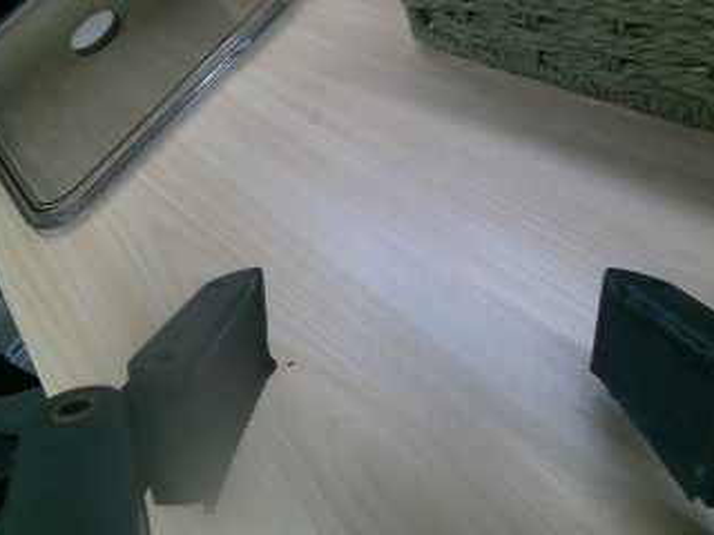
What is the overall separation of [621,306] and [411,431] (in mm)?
67

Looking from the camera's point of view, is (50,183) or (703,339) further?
(50,183)

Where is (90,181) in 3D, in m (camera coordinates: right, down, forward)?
(-0.129, -0.042, 0.243)

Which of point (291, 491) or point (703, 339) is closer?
point (703, 339)

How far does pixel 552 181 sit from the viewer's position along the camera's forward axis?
0.471 feet

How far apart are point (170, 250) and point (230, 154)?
0.162ft

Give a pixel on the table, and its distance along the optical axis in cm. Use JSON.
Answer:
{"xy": [407, 210], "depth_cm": 16.2}

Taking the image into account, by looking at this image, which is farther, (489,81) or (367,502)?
(489,81)

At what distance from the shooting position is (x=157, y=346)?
72 millimetres

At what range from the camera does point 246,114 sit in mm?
226

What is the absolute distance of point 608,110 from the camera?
5.78 inches

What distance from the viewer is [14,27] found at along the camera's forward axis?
0.419 metres

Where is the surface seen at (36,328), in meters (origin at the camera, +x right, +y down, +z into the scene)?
(-0.136, 0.026, 0.215)

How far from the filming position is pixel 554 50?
0.148 meters

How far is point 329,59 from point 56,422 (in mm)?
196

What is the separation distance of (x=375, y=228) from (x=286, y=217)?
3.9 centimetres

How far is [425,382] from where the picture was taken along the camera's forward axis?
132 mm

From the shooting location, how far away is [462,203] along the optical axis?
6.05 inches
